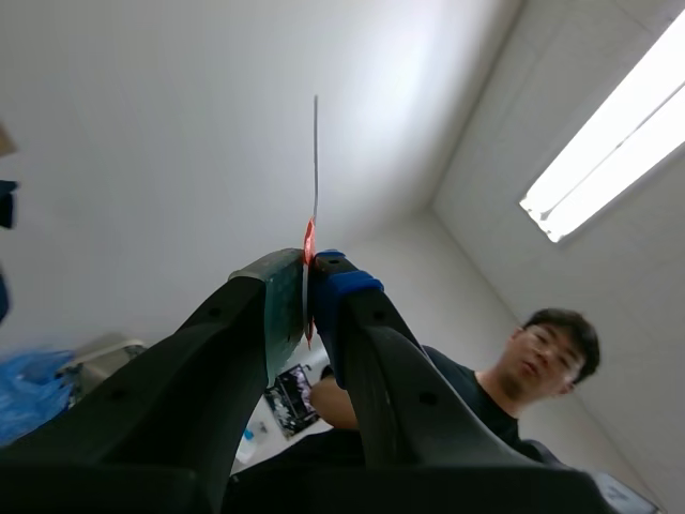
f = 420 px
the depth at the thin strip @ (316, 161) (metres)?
approximately 1.616 metres

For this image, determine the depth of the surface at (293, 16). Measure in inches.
approximately 41.1 inches

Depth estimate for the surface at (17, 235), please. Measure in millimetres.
approximately 1191 millimetres

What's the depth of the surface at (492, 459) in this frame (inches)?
approximately 2.2 inches

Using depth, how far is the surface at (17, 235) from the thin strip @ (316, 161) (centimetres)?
approximately 98.0 centimetres

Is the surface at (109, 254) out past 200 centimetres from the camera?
nope

